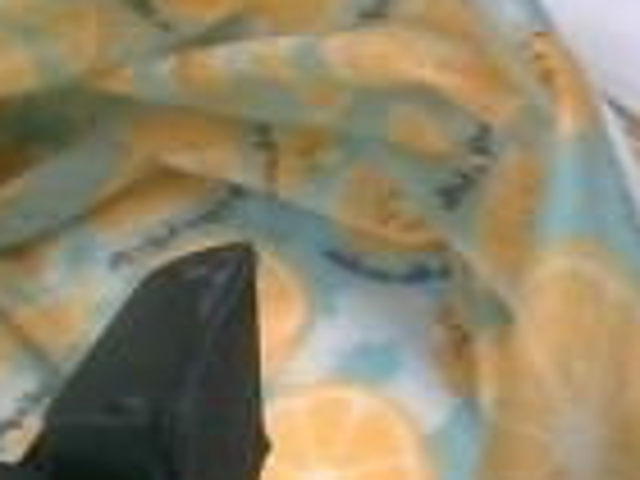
Q1. does the camera sit more than 5 inches from the spot at pixel (189, 194)
A1. Yep

Q2. Say whether the spot at pixel (537, 386) is located less than 10 inches from the camera that shot this.
A2. Yep

Q3. What is the Euclidean distance between the spot at pixel (537, 386) and the spot at pixel (189, 194)? No need to be exact.
A3. 7 inches

